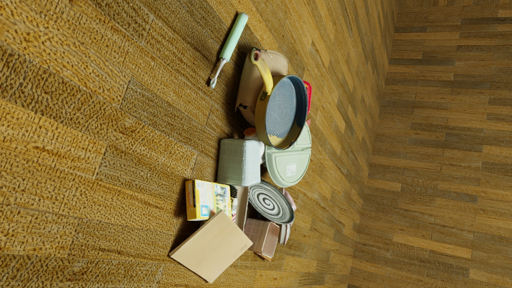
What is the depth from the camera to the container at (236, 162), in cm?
93.5
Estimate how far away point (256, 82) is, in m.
0.927
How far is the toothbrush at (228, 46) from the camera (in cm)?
87.8
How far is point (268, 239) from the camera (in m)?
1.224
